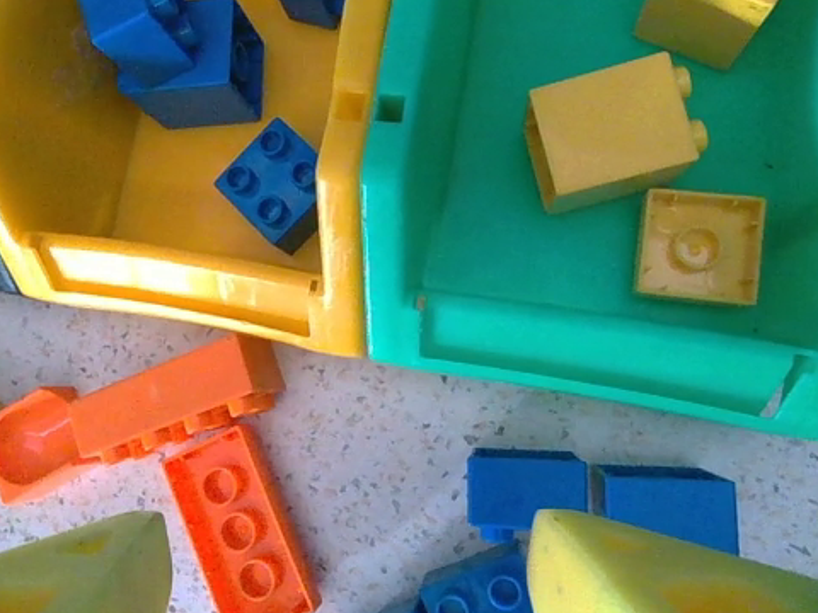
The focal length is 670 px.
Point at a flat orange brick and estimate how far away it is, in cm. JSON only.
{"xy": [241, 530], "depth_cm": 22.2}
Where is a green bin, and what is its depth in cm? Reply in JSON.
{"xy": [559, 334], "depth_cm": 17.1}
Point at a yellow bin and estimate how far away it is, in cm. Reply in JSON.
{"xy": [172, 276], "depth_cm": 20.1}
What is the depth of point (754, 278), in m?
0.186
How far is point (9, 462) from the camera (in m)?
0.238
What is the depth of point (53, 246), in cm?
20.7
